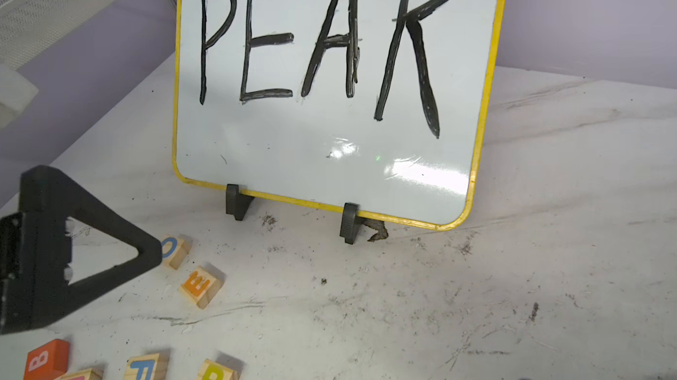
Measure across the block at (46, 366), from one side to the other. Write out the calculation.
Physical size ≈ 3.3 cm
Opposite edges: (37, 348), (53, 379)
Apparent size = sqrt((53 - 37)^2 + (379 - 348)^2) = 35 px
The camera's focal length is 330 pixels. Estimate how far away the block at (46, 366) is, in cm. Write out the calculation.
Depth = focal length * physical size / apparent size = 330 * 3.3 / 35 = 31.1 cm
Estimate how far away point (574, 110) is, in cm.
36.9
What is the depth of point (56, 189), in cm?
14.9
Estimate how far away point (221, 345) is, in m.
0.30
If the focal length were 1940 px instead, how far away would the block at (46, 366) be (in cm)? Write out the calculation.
Depth = focal length * physical size / apparent size = 1940 * 3.3 / 35 = 182.9 cm
